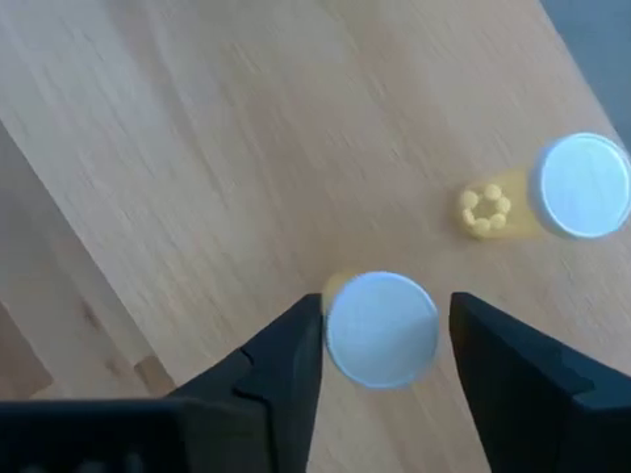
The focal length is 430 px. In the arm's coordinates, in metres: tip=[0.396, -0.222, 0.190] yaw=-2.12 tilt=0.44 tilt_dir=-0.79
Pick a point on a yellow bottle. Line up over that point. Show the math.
Yellow bottle: pixel (380, 329)
Where the gripper would land: (393, 310)
Offset right in the image ≈ -0.005 m
Offset up in the image ≈ -0.003 m
Image right, in the arm's axes = (cos(yaw), sin(yaw)) = (cos(-2.12), sin(-2.12)) = (-0.522, -0.853)
Image up, in the arm's axes = (-sin(yaw), cos(yaw)) = (0.853, -0.522)
Move = offset right × image right + offset up × image up = -0.005 × (-0.522, -0.853) + (-0.003) × (0.853, -0.522) = (0.000, 0.006) m
Goal = tip + move = (0.396, -0.222) + (0.000, 0.006) = (0.396, -0.216) m
Length of the move = √(0.000² + 0.006²) = 0.006 m
Lined up before moving (within 0.02 m)? 0.006 < 0.02, so yes
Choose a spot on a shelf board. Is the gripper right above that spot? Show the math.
Shelf board: pixel (161, 145)
Where the gripper would land: (393, 310)
Offset right in the image ≈ -0.074 m
Offset up in the image ≈ 0.053 m
Image right, in the arm's axes = (cos(yaw), sin(yaw)) = (cos(-2.12), sin(-2.12)) = (-0.522, -0.853)
Image up, in the arm's axes = (-sin(yaw), cos(yaw)) = (0.853, -0.522)
Move = offset right × image right + offset up × image up = -0.074 × (-0.522, -0.853) + 0.053 × (0.853, -0.522) = (0.084, 0.035) m
Goal = tip + move = (0.396, -0.222) + (0.084, 0.035) = (0.480, -0.187) m
Length of the move = √(0.084² + 0.035²) = 0.091 m
Lined up (within 0.02 m)? 0.091 ≥ 0.02, so no
